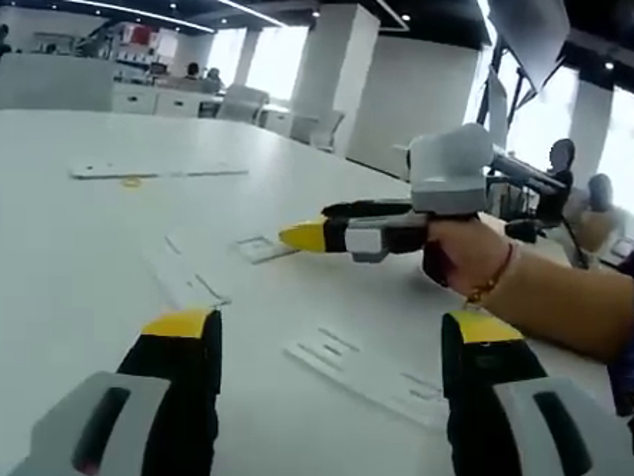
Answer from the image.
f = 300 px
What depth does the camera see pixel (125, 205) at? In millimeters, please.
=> 307 millimeters.
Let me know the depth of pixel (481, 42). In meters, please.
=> Looks like 3.244 meters.
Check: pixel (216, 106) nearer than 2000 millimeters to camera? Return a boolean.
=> false
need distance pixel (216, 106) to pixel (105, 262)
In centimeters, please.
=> They're about 282.8 centimeters apart.
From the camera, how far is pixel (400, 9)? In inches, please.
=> Around 126.5 inches.
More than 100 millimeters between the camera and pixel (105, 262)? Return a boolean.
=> true
